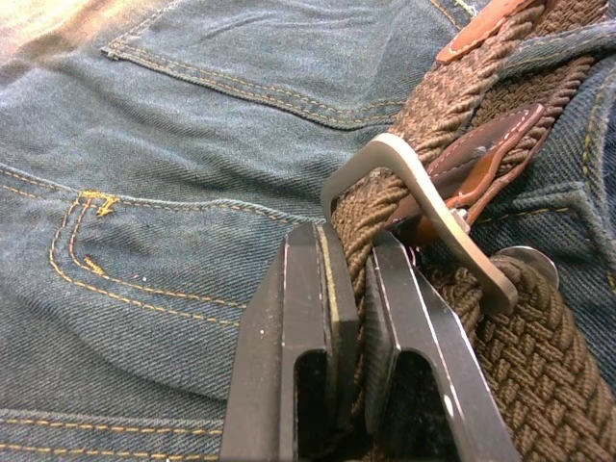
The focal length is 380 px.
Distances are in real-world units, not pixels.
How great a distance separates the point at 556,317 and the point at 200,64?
18.7 cm

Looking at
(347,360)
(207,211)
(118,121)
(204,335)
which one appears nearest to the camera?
(347,360)

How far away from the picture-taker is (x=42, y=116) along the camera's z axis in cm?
17.7

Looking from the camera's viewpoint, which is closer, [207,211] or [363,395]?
[363,395]

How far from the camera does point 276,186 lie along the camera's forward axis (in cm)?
13.7

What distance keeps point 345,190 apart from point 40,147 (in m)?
0.150

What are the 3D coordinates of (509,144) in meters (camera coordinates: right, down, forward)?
(0.047, -0.019, 0.086)

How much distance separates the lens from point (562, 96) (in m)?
0.088

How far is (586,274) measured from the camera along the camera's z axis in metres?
0.083

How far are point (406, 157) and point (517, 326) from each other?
0.135 ft

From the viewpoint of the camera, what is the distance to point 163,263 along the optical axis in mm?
121

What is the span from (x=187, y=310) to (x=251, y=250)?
0.027 metres

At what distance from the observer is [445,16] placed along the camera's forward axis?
193mm

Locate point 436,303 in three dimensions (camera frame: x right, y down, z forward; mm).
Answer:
(22, 13, 62)

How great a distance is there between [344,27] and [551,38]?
0.131 m

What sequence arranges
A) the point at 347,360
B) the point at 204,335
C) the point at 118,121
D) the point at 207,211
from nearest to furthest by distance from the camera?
the point at 347,360 → the point at 204,335 → the point at 207,211 → the point at 118,121

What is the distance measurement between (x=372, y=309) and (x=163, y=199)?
0.102 m

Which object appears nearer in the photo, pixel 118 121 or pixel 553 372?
pixel 553 372

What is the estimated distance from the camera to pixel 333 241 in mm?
77

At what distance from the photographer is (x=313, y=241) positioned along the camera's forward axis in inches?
3.02

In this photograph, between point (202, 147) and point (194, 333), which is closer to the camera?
point (194, 333)

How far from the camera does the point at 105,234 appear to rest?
0.427ft

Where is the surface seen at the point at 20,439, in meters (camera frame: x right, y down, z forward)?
(-0.076, 0.057, 0.100)
